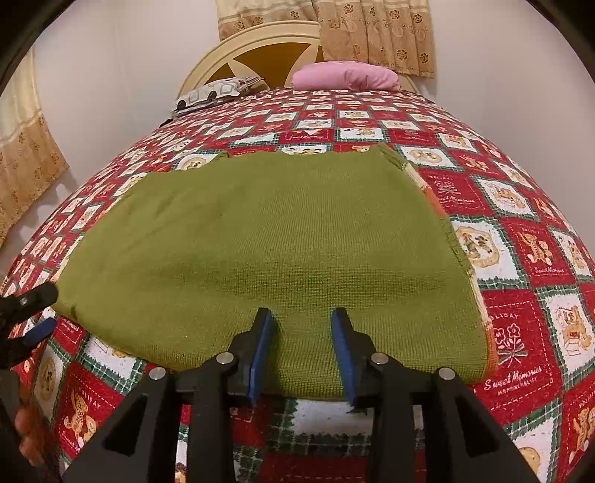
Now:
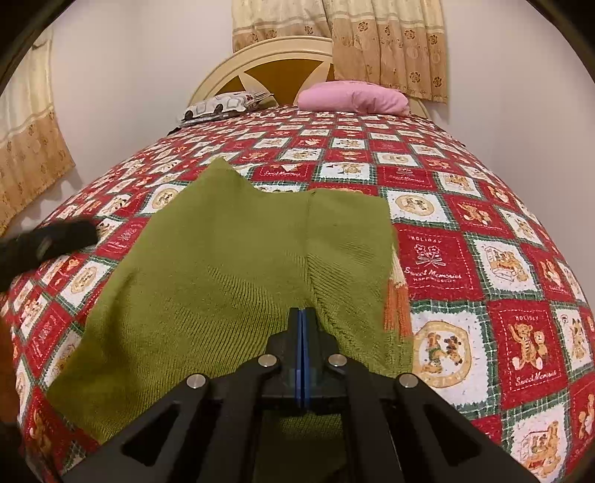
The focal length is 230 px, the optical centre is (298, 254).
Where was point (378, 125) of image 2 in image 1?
[373, 99]
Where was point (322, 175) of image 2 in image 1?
[342, 136]
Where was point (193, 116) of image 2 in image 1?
[186, 105]
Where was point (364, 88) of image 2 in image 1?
[355, 66]
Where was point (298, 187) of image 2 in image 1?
[324, 146]
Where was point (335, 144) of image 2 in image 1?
[341, 115]
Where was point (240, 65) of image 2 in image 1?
[229, 52]
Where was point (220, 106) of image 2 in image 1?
[213, 93]
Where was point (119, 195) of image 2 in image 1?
[136, 175]
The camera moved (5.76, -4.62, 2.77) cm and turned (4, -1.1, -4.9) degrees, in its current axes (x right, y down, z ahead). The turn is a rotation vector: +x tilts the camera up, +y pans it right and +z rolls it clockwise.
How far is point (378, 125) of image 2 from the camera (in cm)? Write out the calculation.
Same point in image 1: (373, 99)
Lens distortion: too large to triangulate
Depth ≈ 63.3 cm
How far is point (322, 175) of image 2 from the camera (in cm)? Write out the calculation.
Same point in image 1: (342, 136)
Lens distortion: too large to triangulate
Depth ≈ 31.5 cm
